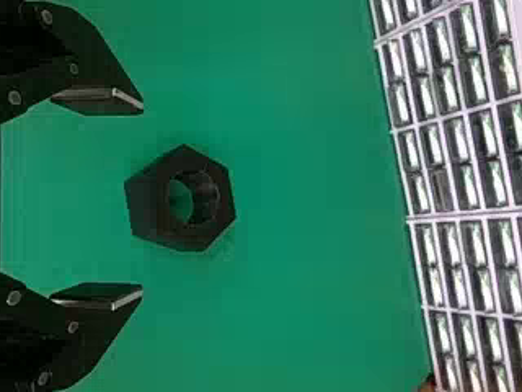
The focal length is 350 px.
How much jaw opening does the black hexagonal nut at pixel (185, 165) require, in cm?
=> Approximately 9.2 cm.
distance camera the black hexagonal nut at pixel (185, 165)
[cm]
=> Approximately 31.6 cm.
